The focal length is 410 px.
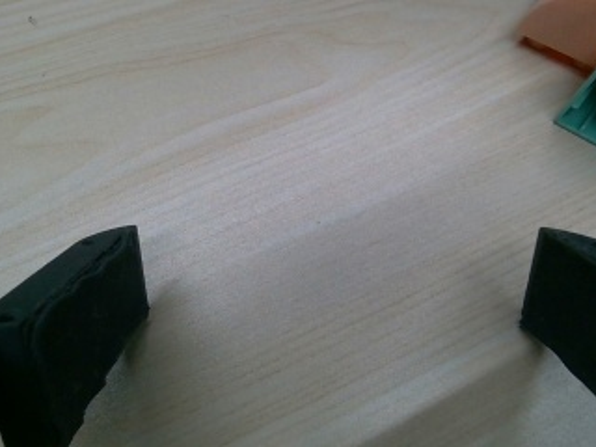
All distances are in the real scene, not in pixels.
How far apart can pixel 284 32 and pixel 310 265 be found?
87 mm

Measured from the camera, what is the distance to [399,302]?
0.100 metres

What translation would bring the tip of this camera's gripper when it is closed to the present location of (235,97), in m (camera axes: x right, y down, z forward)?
(-0.029, -0.048, 0.015)

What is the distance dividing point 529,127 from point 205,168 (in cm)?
9.8

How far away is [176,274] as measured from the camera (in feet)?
0.340

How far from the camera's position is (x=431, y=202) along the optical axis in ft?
0.366

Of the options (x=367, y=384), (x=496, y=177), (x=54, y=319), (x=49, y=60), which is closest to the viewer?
(x=54, y=319)

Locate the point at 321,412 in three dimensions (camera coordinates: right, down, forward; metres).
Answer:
(0.005, 0.042, 0.089)

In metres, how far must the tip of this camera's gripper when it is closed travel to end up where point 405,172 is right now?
0.031

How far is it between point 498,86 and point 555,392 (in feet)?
0.299

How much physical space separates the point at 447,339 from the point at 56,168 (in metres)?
0.117

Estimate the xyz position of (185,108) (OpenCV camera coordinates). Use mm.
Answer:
(-35, -36, 127)

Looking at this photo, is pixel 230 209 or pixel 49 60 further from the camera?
pixel 49 60

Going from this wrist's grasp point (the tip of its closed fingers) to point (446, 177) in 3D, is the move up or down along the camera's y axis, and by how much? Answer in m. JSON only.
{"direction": "up", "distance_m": 0.021}

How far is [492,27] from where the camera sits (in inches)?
5.60

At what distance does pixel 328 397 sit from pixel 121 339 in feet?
0.151

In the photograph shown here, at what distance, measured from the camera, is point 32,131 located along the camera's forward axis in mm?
124

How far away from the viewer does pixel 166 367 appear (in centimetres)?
9.4

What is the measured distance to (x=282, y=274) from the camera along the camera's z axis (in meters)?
0.103

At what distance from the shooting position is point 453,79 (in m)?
0.131

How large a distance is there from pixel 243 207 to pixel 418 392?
6.3 cm

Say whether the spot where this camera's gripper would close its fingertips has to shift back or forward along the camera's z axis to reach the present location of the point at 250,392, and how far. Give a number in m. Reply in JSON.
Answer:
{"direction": "back", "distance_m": 0.022}

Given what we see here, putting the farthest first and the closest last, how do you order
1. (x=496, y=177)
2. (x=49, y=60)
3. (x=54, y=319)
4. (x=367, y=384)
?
(x=49, y=60), (x=496, y=177), (x=367, y=384), (x=54, y=319)

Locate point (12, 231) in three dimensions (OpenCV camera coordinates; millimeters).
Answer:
(-78, 2, 109)

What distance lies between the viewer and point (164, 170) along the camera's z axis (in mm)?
117

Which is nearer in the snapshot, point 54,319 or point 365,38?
point 54,319

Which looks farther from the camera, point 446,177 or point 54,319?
point 446,177
